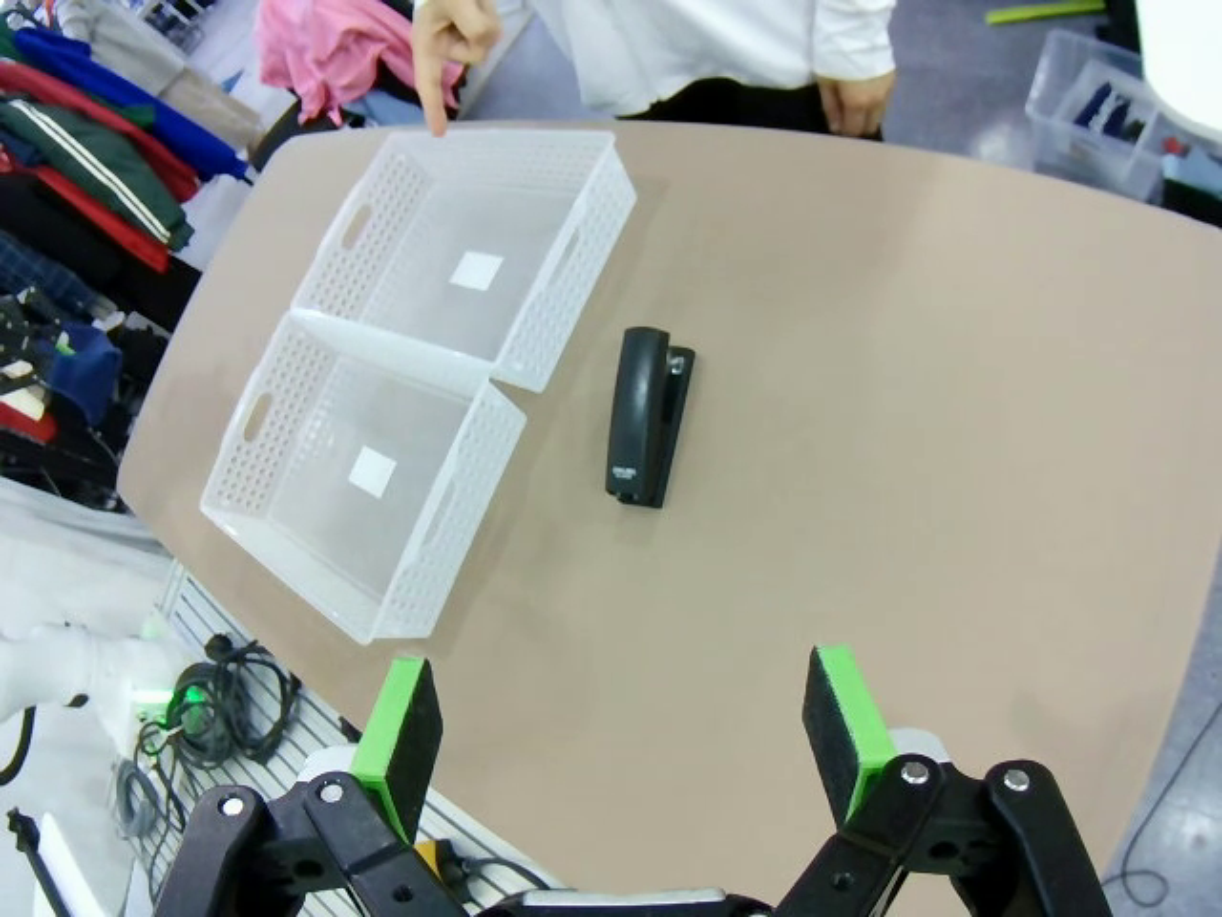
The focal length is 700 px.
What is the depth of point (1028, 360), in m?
0.391
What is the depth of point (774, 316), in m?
0.479
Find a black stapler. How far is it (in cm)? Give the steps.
Location: (646, 417)
Opposite edges: (628, 502), (662, 332)
Span in pixels = √((662 - 628)² + (502 - 332)²) = 173 px
True span ≈ 11.4 cm
Distance = focal length × true span / span in pixels = 700 × 11.4 / 173 = 46.1 cm
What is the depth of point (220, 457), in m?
0.602
